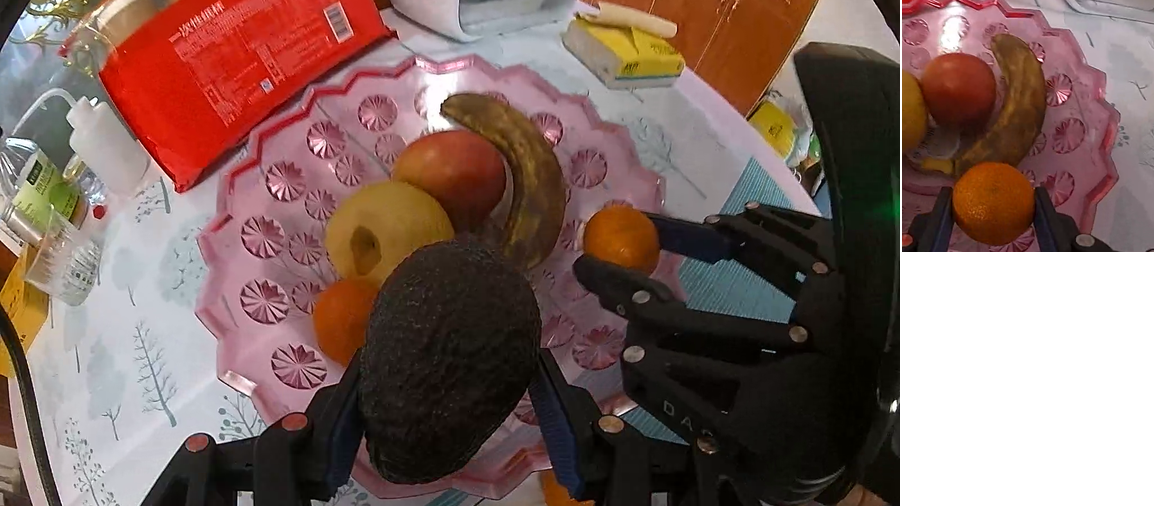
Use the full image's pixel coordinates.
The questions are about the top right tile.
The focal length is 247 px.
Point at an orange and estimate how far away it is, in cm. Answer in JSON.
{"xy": [994, 202], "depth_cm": 9.5}
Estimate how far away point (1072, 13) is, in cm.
32.7
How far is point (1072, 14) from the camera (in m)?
0.326
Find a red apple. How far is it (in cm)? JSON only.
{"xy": [960, 90], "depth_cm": 17.4}
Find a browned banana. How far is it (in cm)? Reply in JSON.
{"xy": [1016, 102], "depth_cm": 17.4}
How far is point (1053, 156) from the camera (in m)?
0.172
